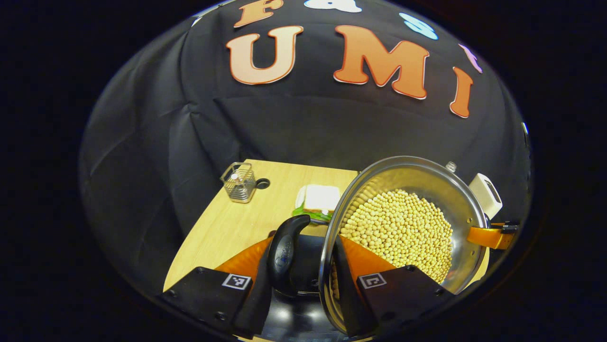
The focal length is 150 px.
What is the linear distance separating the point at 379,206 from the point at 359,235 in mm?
57

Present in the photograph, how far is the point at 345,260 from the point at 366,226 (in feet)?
0.304

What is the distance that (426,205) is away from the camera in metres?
0.179

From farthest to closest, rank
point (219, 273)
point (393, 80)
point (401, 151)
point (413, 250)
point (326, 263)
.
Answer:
point (401, 151)
point (393, 80)
point (413, 250)
point (326, 263)
point (219, 273)

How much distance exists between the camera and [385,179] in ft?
0.614

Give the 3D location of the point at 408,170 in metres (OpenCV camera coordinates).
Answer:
(0.149, -0.003, 0.177)

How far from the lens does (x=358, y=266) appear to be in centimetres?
8.1

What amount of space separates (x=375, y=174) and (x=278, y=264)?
153 mm

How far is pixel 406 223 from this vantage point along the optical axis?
17.6 cm

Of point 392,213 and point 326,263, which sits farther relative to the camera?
point 392,213

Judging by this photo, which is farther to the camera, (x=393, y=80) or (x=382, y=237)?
(x=393, y=80)

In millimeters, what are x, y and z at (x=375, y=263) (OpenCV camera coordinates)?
(51, 73, 79)

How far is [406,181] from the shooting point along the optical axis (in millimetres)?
190

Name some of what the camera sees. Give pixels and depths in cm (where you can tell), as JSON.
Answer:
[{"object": "sandwich", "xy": [318, 199]}, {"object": "steel pot", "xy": [403, 223], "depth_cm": 17.6}, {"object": "wooden table", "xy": [227, 228]}, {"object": "black side handle", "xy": [283, 254], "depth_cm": 10.0}, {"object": "glossy black induction cooktop", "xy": [294, 318]}, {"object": "small wire basket", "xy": [239, 183]}]

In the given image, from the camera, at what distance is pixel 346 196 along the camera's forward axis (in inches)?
5.53

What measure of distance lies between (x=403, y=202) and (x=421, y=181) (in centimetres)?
4.8

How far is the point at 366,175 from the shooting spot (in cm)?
16.2

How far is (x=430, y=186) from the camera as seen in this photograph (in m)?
0.173
